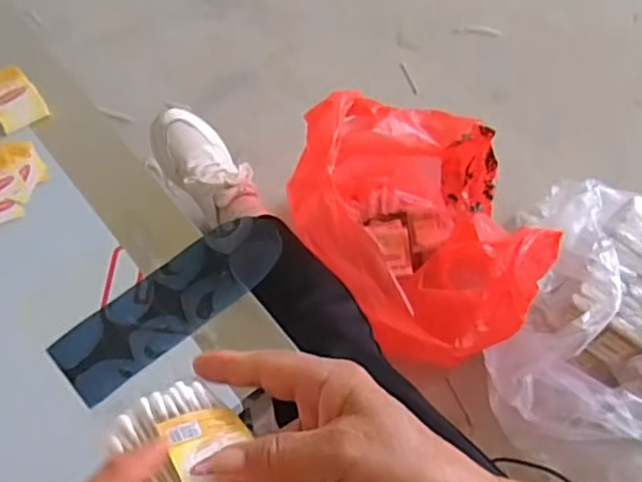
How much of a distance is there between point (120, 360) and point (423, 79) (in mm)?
852

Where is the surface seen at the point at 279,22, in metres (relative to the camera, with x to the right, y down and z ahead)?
(-0.079, -0.418, 1.223)

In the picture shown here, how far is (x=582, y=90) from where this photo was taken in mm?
1333

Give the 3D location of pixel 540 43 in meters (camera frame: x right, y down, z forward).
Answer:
(0.394, -0.355, 1.151)

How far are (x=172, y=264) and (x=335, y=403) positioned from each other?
26.8 cm

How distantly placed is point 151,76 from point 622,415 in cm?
88.6

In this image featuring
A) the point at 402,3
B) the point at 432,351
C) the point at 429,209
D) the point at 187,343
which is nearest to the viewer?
the point at 187,343

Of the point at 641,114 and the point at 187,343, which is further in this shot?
the point at 641,114

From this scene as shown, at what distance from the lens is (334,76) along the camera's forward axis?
1191 millimetres

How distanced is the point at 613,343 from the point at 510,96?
19.30 inches

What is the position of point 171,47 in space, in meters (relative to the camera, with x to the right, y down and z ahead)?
(-0.269, -0.347, 1.144)

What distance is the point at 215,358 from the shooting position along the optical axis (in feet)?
1.06

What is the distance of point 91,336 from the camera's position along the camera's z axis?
19.03 inches

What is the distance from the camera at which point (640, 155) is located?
1249 mm

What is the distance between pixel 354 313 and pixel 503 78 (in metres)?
0.67

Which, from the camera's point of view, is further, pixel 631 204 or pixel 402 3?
pixel 402 3

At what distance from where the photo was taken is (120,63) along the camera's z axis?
1119 millimetres

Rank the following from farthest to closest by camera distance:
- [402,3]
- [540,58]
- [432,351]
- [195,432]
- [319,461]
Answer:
[402,3] > [540,58] > [432,351] > [195,432] > [319,461]

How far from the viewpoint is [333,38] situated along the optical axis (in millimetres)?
1211

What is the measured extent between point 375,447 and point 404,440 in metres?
0.01

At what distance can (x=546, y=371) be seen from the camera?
779 millimetres

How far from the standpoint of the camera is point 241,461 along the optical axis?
0.877 feet

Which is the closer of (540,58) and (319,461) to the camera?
(319,461)
